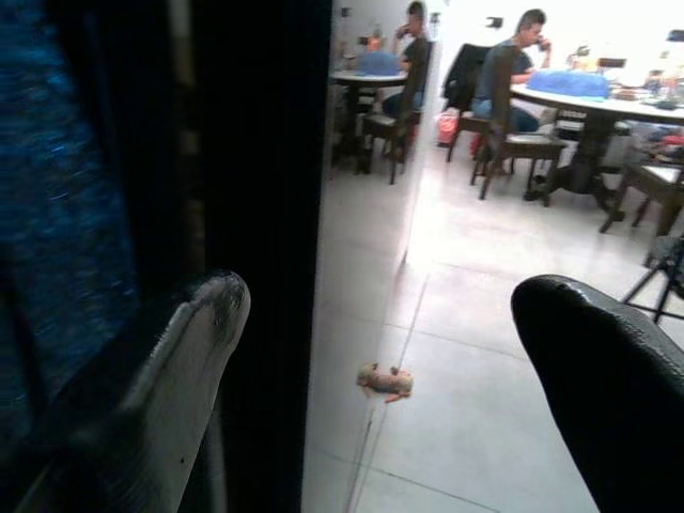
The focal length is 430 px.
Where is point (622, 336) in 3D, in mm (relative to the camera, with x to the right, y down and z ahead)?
(44, 14, 67)

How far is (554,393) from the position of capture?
0.284ft

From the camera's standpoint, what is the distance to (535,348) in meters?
0.093

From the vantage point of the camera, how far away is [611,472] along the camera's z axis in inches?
2.74

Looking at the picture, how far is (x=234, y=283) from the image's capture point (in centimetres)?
8.9

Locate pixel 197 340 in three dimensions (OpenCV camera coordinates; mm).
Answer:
(-25, 16, 74)

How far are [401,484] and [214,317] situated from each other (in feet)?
3.201

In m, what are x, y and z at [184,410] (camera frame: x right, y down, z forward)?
(-0.026, 0.026, 0.070)

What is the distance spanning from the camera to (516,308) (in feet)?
0.354

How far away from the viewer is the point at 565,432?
82 mm

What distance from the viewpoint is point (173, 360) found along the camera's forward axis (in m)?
0.066

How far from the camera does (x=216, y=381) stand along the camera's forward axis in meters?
0.088

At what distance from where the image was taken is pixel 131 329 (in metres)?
0.068
